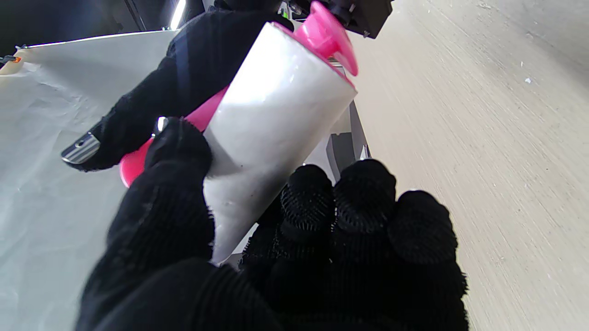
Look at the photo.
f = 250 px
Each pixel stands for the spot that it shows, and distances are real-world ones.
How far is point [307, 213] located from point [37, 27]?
376.5 centimeters.
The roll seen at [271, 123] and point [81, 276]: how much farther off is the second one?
38.6 centimeters.
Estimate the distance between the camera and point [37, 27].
246.8 centimeters.
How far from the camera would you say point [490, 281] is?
26.6 centimeters.
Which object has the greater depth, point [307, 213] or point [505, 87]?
Point [505, 87].
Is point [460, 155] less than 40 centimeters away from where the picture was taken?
Yep.
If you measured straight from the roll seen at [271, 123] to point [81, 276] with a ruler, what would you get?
59.4 centimeters.
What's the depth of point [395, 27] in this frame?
44.6 centimeters.
